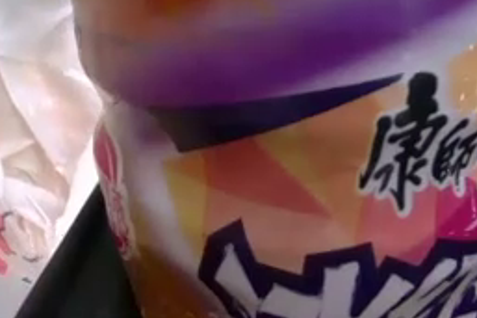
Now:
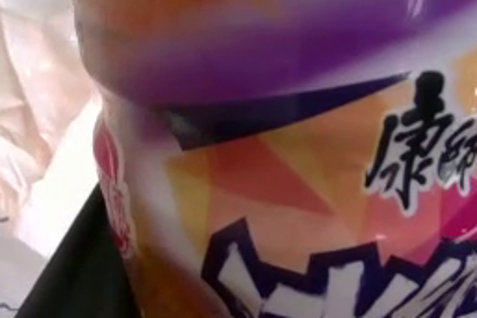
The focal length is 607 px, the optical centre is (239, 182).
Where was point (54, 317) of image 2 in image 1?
on the gripper
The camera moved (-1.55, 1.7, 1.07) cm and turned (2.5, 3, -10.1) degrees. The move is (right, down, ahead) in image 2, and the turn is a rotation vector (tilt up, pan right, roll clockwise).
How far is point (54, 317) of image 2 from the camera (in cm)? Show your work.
In image 1: it moves with the camera, so can't triangulate
Depth ≈ 8.3 cm
